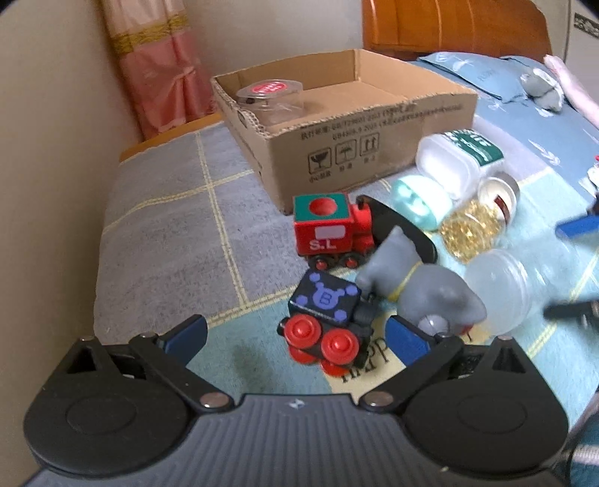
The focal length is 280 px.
The estimated depth of the red lid at pixel (270, 87) from the camera is 30.1 cm.
Of the table at pixel (169, 232) and the red toy engine at pixel (330, 232), the one sitting further away is the table.
The cardboard box at pixel (374, 124) appears at a camera distance of 20.2 cm.
In camera coordinates, the black toy engine at pixel (330, 318) has a depth of 14.1 cm.
